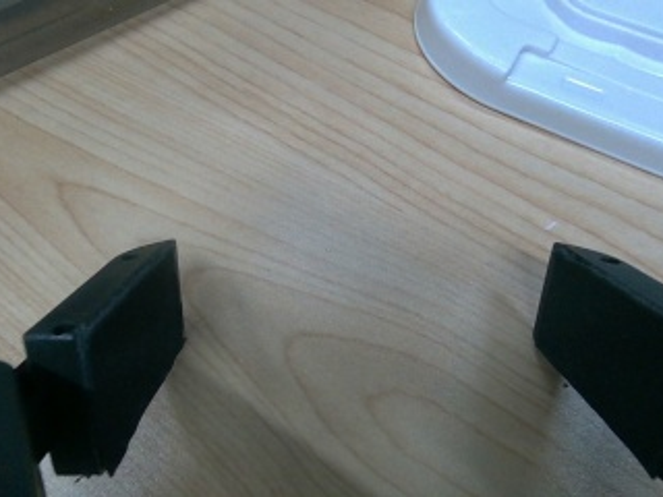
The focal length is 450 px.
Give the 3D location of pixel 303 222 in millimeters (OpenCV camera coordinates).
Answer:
(-7, -7, 115)

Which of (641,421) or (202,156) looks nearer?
(641,421)

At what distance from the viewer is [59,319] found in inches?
2.36

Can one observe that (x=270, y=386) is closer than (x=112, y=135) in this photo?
Yes

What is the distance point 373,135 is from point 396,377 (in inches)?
2.66

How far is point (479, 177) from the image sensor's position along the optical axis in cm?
12.3

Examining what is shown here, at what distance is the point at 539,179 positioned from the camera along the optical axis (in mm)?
123

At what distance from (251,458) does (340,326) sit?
0.03 m

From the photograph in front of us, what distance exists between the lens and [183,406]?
3.66 inches

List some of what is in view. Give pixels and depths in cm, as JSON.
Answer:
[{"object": "white lid", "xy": [601, 83], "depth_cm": 12.7}]

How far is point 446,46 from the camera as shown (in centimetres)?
13.6

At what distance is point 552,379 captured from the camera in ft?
0.32

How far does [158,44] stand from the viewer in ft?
0.47

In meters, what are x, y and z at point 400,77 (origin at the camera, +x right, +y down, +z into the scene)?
(0.021, -0.053, 0.140)

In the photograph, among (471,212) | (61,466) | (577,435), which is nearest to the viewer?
(61,466)

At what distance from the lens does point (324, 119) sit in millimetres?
131

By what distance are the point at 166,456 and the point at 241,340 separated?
0.03 meters
